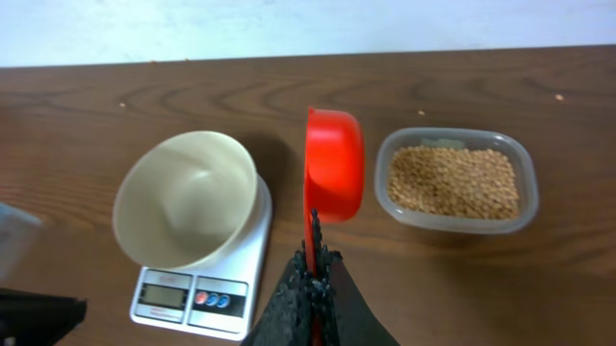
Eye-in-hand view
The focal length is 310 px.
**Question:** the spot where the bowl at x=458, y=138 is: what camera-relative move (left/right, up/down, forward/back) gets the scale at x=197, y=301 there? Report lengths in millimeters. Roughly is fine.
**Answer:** 307 to the right; 193 up; 5 back

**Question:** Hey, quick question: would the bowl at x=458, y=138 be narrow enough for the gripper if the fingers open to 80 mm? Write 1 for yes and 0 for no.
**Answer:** 0

